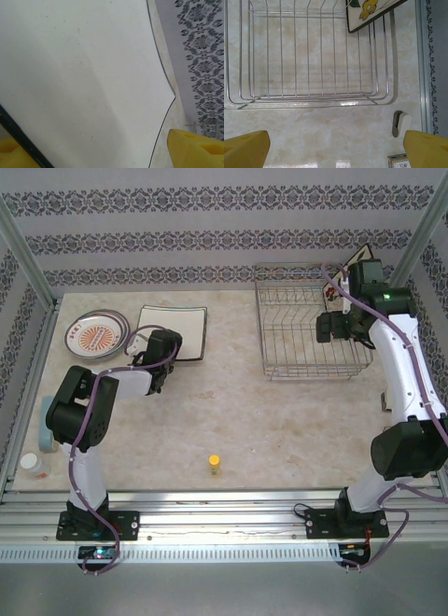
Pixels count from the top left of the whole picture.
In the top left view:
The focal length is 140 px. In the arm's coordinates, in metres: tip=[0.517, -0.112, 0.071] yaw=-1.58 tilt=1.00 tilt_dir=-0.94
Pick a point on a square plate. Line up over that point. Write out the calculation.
Square plate: at (88, 70)
Going straight down, the gripper lands at: (67, 124)
Gap right in the image: about 0.024 m
Gap up in the image: about 0.054 m
Image right, in the arm's axes = (cos(yaw), sin(yaw)) = (cos(-1.58), sin(-1.58)) = (-0.009, -1.000)
Image up, in the arm's axes = (-sin(yaw), cos(yaw)) = (1.000, -0.009)
Move = gap right * image right + gap up * image up = 0.024 * (-0.009, -1.000) + 0.054 * (1.000, -0.009) = (0.054, -0.024) m
New position = tip + move = (0.517, -0.112) + (0.054, -0.024) = (0.571, -0.136) m
Length of the move = sqrt(0.054^2 + (-0.024)^2) = 0.059 m
Lined up before the move (within 0.02 m)? 0.059 >= 0.02, so no
